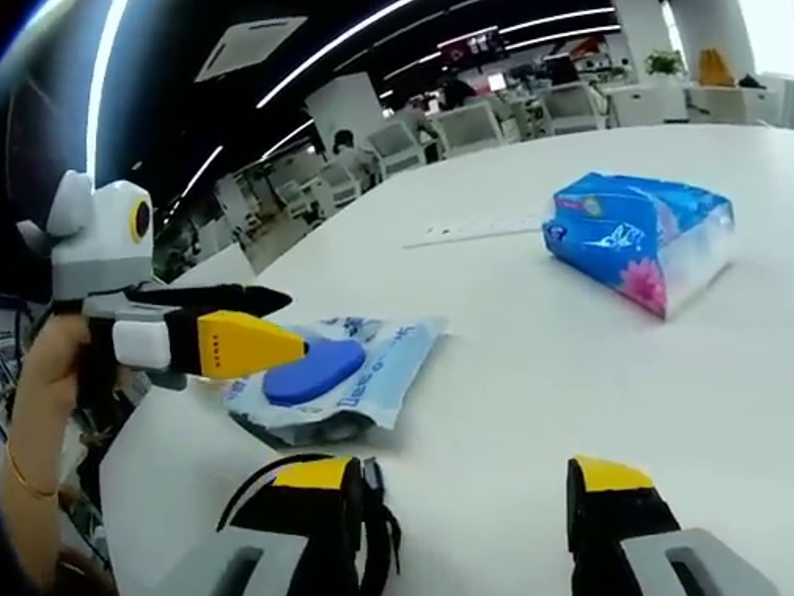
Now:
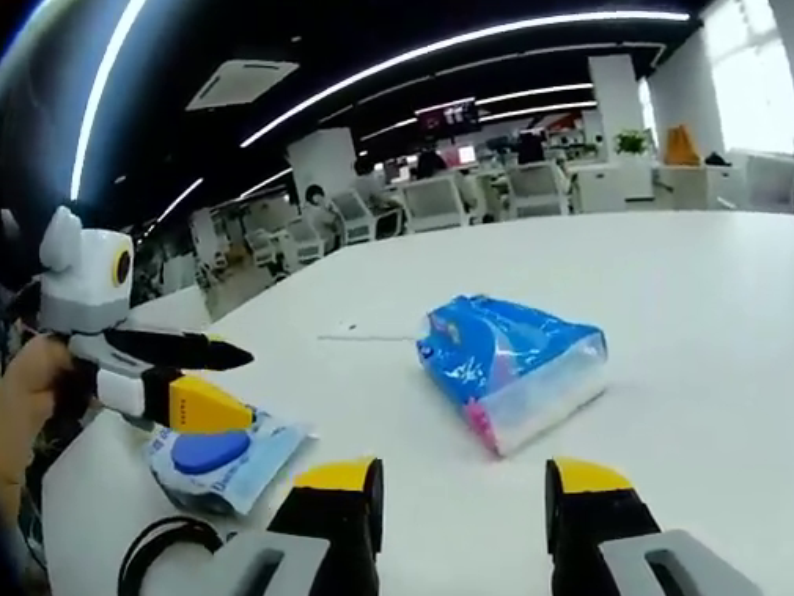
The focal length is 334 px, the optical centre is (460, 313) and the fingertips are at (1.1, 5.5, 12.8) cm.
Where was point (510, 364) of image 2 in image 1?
[672, 221]
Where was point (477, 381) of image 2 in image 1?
[632, 246]
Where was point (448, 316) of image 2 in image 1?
[582, 192]
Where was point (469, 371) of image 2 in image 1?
[621, 239]
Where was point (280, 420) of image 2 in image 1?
[399, 322]
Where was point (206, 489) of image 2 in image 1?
[330, 412]
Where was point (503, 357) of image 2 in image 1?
[666, 215]
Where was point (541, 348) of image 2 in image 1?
[693, 209]
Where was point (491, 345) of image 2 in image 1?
[648, 206]
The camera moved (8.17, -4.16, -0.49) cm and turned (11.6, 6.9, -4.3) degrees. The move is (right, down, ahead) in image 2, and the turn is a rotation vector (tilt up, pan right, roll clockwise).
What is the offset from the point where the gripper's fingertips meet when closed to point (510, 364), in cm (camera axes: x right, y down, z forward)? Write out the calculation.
Match in image 1: (672, 221)
Lens distortion: too large to triangulate
Depth by eye ≈ 19.8 cm
Right of the camera = (x − centre x) × depth / focal length = (510 − 460) × 19.8 / 334 = 3.0 cm
Down from the camera = (y − centre y) × depth / focal length = (364 − 313) × 19.8 / 334 = 3.0 cm
Offset = (right, down, depth) − fingertips = (3.0, 3.0, 19.8) − (1.1, 5.5, 12.8) = (1.9, -2.5, 7.0) cm
Between the fingers? no
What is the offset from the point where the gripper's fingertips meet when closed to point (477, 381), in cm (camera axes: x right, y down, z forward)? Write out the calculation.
Match in image 1: (632, 246)
Lens distortion: too large to triangulate
Depth by eye ≈ 21.8 cm
Right of the camera = (x − centre x) × depth / focal length = (477 − 460) × 21.8 / 334 = 1.1 cm
Down from the camera = (y − centre y) × depth / focal length = (381 − 313) × 21.8 / 334 = 4.4 cm
Offset = (right, down, depth) − fingertips = (1.1, 4.4, 21.8) − (1.1, 5.5, 12.8) = (0.0, -1.1, 9.0) cm
Between the fingers? no
